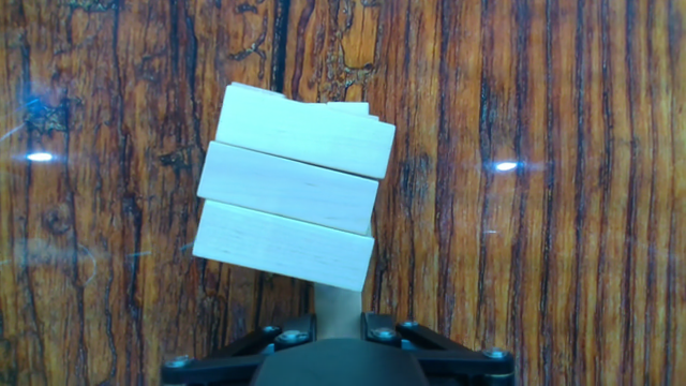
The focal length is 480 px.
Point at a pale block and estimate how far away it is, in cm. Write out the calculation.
Location: (258, 240)
Edge pixels: (199, 227), (368, 265)
Apparent size = sqrt((368 - 199)^2 + (265 - 227)^2) = 173 px
Physical size ≈ 7.5 cm
Depth = focal length * physical size / apparent size = 480 * 7.5 / 173 = 20.8 cm
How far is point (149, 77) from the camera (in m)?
0.290
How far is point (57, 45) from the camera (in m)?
0.286
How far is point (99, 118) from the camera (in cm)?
28.8
